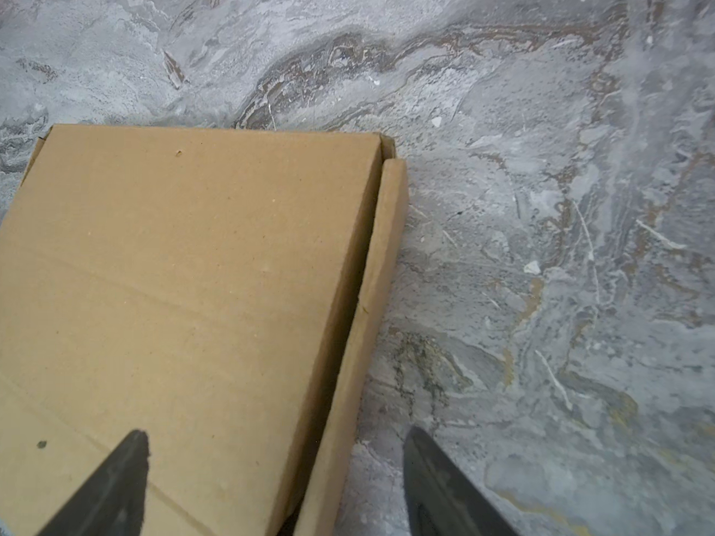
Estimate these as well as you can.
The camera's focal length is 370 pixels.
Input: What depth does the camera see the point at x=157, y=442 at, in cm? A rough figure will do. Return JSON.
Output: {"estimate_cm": 15}
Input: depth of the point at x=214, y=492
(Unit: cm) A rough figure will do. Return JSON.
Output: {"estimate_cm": 14}
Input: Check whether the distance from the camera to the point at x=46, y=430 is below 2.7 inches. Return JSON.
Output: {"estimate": false}
